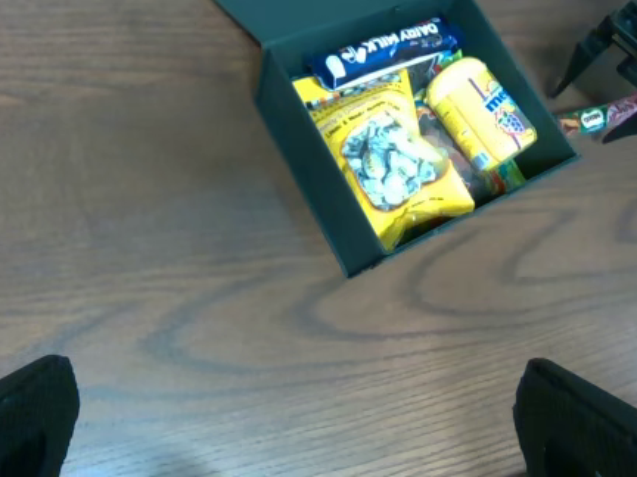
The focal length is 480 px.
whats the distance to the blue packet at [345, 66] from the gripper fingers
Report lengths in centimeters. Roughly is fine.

Around 35 cm, I'd say.

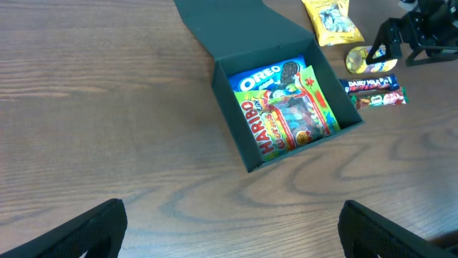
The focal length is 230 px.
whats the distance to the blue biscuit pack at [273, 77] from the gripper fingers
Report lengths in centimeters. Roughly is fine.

Around 37 cm, I'd say.

